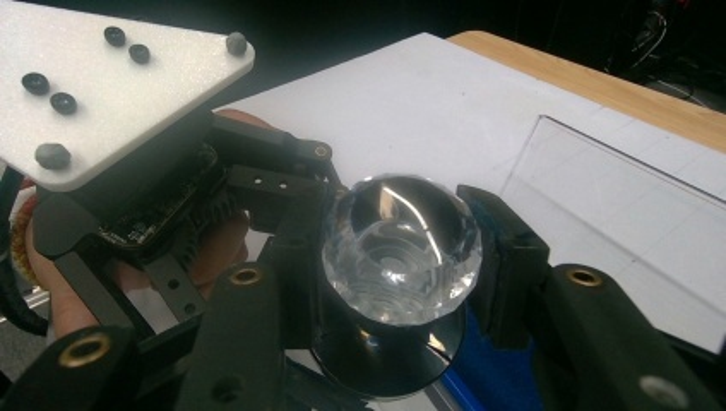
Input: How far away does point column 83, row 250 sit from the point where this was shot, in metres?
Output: The camera is 0.120 metres from point column 83, row 250.
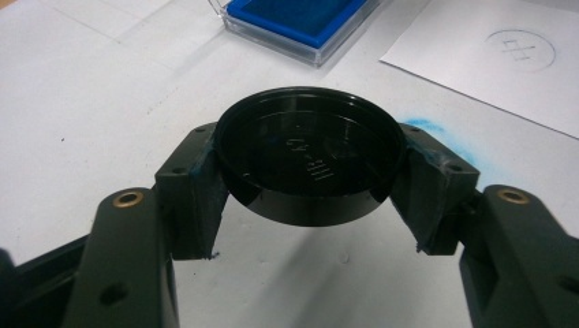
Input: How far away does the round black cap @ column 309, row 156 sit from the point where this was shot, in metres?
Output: The camera is 0.091 metres from the round black cap @ column 309, row 156.
